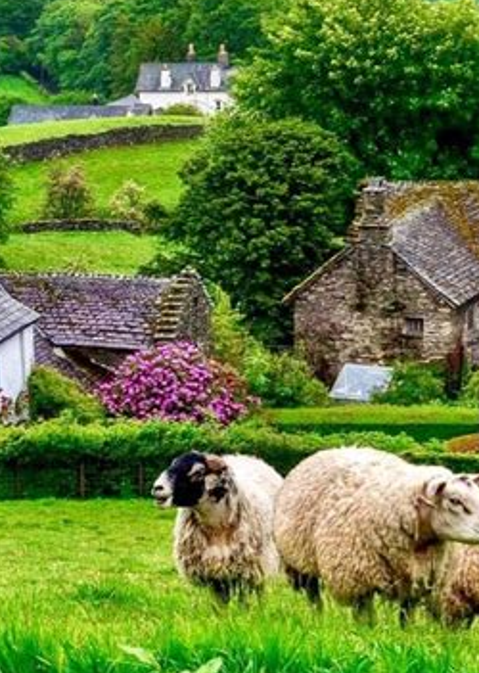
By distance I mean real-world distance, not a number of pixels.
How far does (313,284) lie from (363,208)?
10.0 ft

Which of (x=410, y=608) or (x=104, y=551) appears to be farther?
(x=104, y=551)

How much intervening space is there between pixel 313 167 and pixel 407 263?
7.42m

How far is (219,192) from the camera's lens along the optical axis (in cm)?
6230

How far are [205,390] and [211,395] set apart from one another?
269mm

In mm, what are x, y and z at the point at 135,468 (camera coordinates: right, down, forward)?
(-2306, 2919, 38967)

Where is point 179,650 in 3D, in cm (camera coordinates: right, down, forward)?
(-31, 164, 925)

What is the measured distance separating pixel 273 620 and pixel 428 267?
4763 centimetres

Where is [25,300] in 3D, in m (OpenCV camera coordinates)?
(-6.47, -1.11, 53.30)

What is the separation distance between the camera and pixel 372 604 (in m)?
14.4

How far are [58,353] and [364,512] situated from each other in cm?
3713

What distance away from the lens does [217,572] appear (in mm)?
16722

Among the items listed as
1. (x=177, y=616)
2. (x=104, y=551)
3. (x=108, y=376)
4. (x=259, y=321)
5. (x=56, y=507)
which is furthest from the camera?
(x=259, y=321)

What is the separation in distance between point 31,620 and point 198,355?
123ft

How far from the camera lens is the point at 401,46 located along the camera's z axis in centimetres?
6995

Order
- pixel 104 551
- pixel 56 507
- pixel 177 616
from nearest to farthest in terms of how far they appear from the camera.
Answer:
1. pixel 177 616
2. pixel 104 551
3. pixel 56 507

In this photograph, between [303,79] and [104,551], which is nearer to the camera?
[104,551]

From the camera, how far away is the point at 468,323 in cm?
5756

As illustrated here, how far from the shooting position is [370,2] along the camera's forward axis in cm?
7283

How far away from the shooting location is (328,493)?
1602 cm

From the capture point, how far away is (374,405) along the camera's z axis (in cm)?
5034

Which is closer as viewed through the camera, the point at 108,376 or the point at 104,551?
the point at 104,551

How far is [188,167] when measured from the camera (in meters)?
65.4
